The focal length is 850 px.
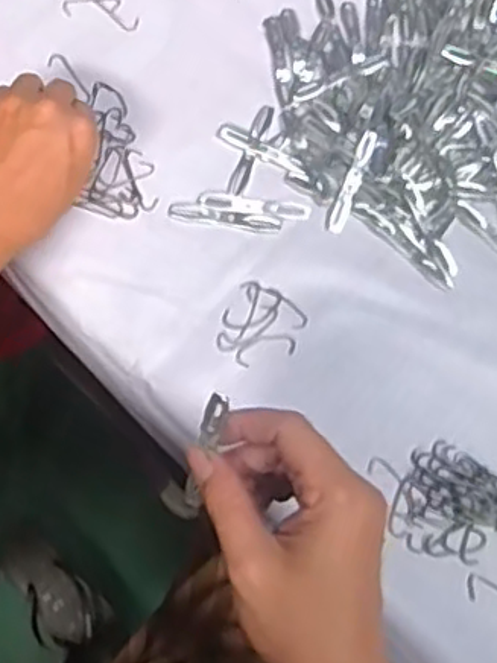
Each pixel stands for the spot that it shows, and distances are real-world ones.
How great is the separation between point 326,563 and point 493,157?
0.303m

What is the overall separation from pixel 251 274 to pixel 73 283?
10.8 cm

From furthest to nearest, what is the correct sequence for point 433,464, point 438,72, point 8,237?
point 438,72 > point 433,464 > point 8,237

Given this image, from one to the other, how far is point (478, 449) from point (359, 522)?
17.5cm

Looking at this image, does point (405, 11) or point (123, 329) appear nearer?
point (123, 329)

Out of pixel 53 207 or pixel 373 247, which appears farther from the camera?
pixel 373 247

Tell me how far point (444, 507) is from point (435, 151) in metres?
0.215

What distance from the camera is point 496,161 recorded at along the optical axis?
0.544 metres

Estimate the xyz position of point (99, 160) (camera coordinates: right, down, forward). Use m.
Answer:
(-0.096, -0.111, 0.532)

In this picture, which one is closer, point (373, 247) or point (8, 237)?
point (8, 237)

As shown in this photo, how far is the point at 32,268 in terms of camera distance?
1.658 feet

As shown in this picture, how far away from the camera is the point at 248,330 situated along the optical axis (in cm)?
51.3

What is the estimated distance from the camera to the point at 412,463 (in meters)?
0.503

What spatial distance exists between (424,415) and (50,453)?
80.7 centimetres

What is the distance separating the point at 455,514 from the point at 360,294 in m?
0.132

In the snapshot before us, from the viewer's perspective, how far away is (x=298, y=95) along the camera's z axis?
551 millimetres

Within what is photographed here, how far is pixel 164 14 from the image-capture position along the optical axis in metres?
0.561

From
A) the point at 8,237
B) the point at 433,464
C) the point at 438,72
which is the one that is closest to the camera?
the point at 8,237

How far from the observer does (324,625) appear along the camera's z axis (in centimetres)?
35.6

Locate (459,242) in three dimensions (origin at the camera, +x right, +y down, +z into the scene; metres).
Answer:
(0.131, -0.057, 0.537)

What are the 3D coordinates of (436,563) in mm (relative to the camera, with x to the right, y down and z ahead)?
(100, 120, 492)

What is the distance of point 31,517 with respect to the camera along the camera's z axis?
120.1 centimetres

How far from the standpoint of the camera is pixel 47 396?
1228 mm
